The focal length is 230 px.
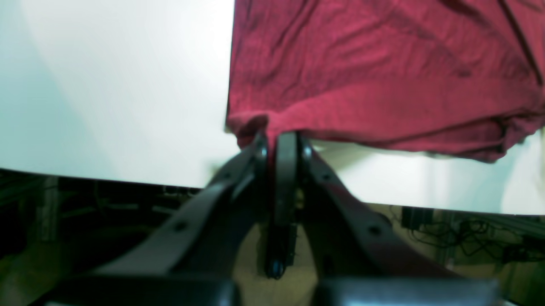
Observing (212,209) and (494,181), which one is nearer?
(212,209)

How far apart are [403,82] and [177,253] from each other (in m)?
0.272

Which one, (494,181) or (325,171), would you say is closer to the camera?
(325,171)

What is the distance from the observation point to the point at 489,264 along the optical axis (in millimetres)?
1635

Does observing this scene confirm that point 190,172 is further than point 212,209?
Yes

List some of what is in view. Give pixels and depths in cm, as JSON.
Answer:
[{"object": "t-shirt", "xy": [383, 76], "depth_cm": 24.3}]

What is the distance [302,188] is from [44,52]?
0.752 feet

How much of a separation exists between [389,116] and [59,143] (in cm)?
30.0

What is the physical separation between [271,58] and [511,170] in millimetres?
392

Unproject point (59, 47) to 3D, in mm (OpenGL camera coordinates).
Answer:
(-173, 86, -180)

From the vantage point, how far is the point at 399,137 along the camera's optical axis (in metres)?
0.242

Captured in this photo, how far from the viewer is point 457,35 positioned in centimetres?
28.0

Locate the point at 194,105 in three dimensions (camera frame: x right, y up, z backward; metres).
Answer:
(-0.075, 0.046, -0.211)

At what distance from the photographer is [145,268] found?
0.159 ft

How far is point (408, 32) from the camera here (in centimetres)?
25.2

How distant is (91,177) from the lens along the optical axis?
0.194 metres

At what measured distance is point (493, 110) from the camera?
0.888 ft

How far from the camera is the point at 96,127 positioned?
19.1 centimetres
